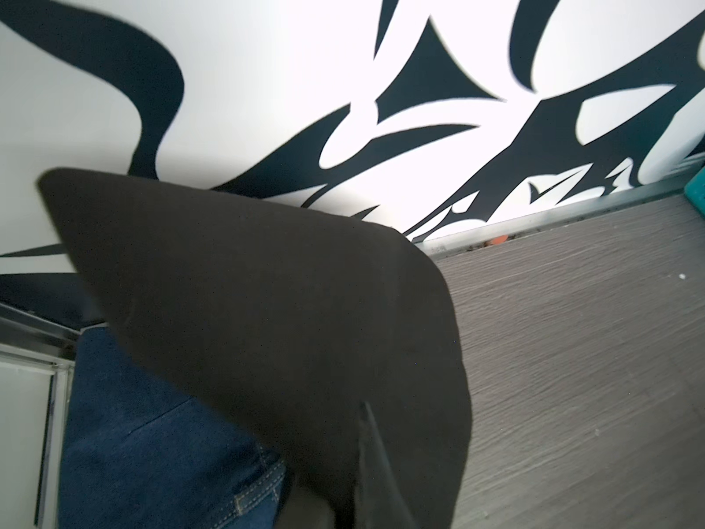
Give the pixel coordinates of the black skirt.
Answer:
[273, 320]

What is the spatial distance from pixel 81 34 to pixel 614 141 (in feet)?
1.60

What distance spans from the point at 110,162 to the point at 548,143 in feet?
1.24

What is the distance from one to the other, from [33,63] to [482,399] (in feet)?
1.31

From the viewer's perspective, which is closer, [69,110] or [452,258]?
[69,110]

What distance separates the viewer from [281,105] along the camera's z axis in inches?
6.82

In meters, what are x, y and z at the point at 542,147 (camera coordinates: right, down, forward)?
(0.195, -0.114, 0.314)

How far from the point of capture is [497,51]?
0.643 ft

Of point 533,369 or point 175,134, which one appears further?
point 533,369

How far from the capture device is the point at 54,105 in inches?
5.18

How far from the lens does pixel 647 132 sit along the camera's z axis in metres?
0.37

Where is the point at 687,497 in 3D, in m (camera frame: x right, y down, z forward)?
(0.322, 0.211, 0.309)

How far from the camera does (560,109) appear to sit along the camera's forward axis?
0.27 metres

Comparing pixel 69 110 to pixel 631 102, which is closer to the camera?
pixel 69 110

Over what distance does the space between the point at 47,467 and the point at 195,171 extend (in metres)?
0.34

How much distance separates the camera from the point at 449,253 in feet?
1.31

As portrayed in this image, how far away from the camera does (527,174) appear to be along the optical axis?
351 millimetres

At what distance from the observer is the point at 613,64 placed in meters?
0.25
